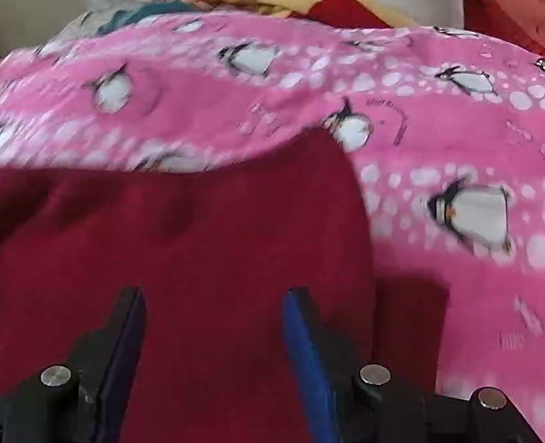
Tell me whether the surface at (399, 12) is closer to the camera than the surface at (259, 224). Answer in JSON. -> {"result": false}
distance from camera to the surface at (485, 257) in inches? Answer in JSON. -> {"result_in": 7.6}
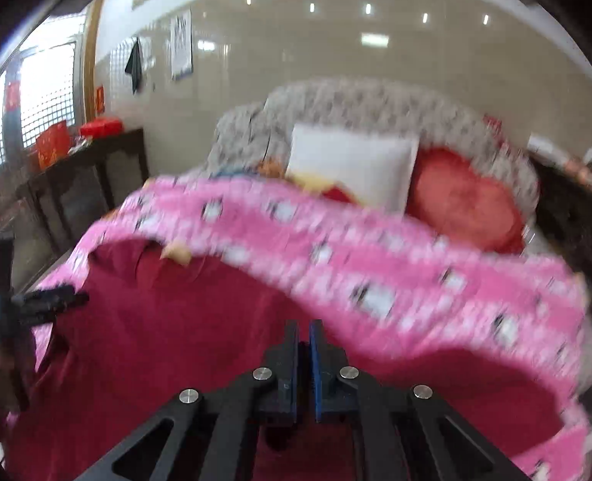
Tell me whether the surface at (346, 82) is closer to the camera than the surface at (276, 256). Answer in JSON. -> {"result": false}
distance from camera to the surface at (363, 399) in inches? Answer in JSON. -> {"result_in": 2.2}
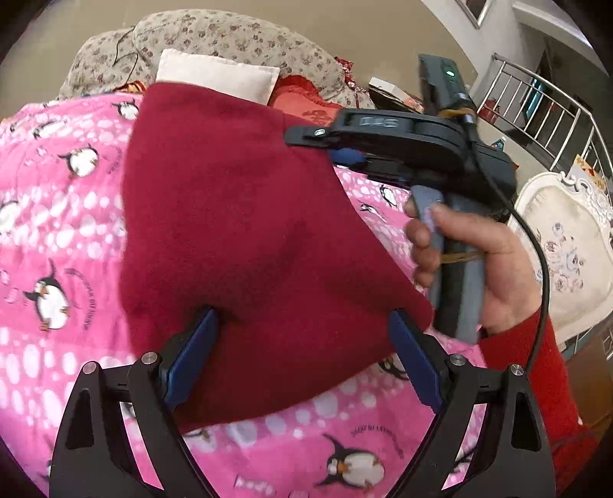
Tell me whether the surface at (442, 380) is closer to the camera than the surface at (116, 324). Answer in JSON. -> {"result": true}
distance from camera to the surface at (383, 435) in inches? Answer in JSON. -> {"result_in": 5.9}
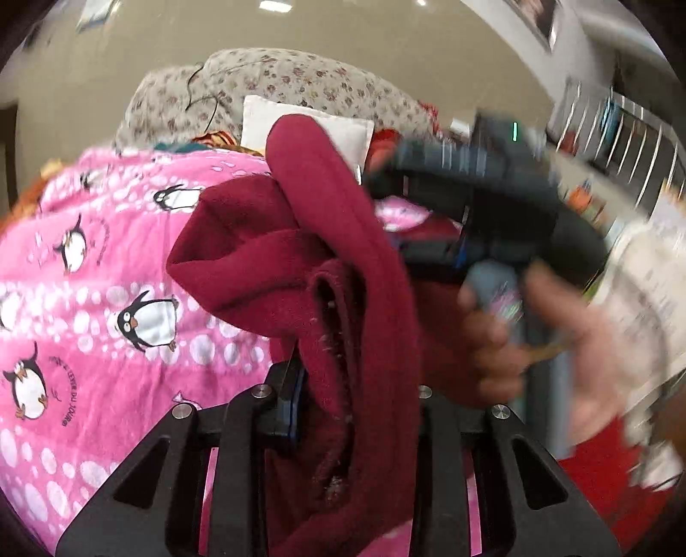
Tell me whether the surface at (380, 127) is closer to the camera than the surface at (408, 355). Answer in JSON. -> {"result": false}
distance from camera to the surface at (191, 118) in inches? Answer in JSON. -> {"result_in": 22.3}
